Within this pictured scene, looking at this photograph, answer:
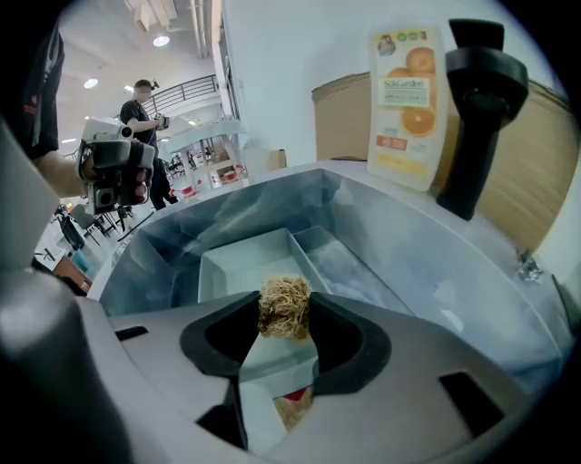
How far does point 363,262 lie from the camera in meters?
0.217

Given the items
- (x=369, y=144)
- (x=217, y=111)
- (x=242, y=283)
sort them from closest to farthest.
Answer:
(x=369, y=144), (x=242, y=283), (x=217, y=111)

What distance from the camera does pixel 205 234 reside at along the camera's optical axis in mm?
212

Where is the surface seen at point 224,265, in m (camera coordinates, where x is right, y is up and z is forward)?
(-0.114, -0.067, 0.224)

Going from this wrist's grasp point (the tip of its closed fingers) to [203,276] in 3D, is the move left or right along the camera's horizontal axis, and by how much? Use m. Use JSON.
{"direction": "left", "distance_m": 0.122}

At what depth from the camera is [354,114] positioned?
0.257 metres

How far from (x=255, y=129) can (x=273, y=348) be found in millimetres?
1497

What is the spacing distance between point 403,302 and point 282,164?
855 millimetres

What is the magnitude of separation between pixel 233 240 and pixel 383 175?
26.5 cm

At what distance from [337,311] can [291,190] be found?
206mm

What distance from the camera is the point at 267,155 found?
91.9 centimetres

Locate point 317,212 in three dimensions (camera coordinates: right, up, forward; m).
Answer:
(0.059, 0.032, 0.288)

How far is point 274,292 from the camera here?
0.297ft

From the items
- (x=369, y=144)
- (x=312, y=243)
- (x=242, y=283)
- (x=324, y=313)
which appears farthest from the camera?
(x=312, y=243)

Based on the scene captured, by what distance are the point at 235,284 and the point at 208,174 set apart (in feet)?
3.677

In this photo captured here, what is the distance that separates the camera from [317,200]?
0.271 meters

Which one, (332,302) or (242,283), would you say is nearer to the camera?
(332,302)

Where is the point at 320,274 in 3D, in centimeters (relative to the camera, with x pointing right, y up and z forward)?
(5.1, -7.7, 21.5)

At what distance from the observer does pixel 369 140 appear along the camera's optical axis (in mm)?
251

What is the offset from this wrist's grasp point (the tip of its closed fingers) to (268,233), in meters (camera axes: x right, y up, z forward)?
(-0.031, 0.042, 0.135)

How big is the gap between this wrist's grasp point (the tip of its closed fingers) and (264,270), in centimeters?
12.6

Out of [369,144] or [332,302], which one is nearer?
[332,302]

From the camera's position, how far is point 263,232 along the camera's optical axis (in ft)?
0.852

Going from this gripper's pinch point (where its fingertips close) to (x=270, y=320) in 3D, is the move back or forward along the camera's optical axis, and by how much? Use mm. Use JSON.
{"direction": "back", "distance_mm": 19}

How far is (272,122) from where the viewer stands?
0.741 metres

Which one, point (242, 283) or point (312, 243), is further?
point (312, 243)

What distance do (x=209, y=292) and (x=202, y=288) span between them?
0.62 inches
